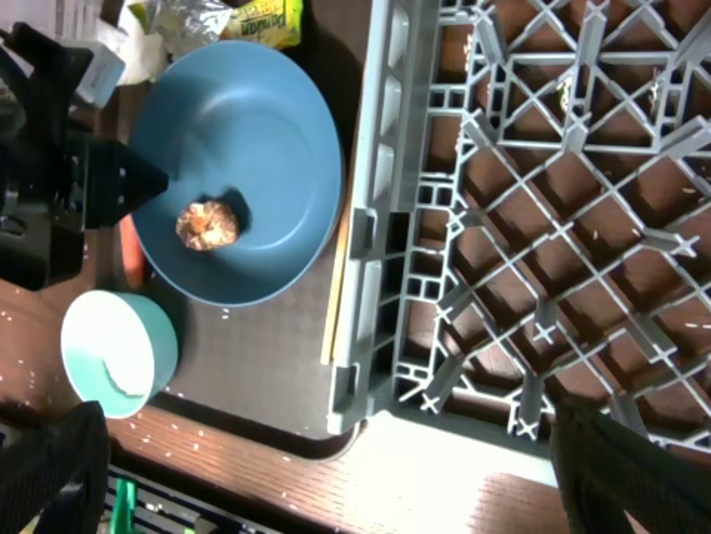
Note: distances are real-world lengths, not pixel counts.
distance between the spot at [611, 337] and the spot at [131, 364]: 425 mm
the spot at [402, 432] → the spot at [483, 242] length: 150 mm
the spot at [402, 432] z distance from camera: 355 mm
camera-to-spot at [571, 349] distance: 329 mm
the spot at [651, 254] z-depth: 306 mm
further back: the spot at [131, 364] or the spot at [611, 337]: the spot at [131, 364]
